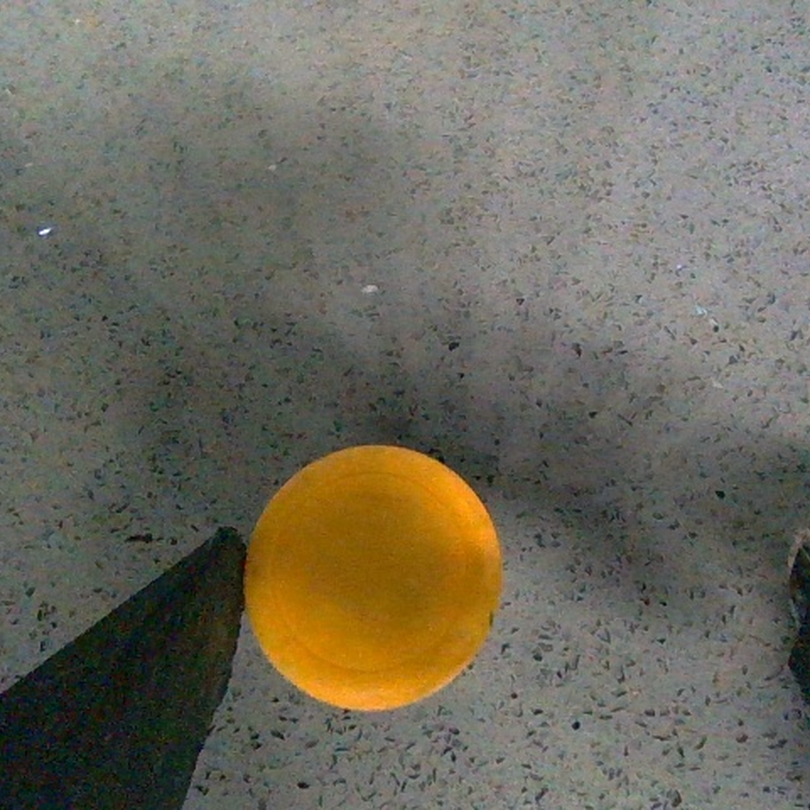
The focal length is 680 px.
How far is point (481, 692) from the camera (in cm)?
15.8
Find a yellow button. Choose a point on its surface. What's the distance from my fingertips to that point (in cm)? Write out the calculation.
Where the fingertips would meet: pixel (512, 556), depth ~ 10.2 cm
Yellow button: pixel (373, 576), depth ~ 9.6 cm
Ahead = object depth - fingertip depth = 9.6 - 10.2 = -0.6 cm
Right of the fingertips ~ -2.0 cm
Down from the fingertips ~ 0.2 cm
Straight-line distance = sqrt(ahead**2 + right**2 + down**2) = sqrt((-0.6)**2 + (-2.0)**2 + 0.2**2) = 2.1 cm
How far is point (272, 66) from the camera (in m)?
0.233
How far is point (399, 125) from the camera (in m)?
0.222
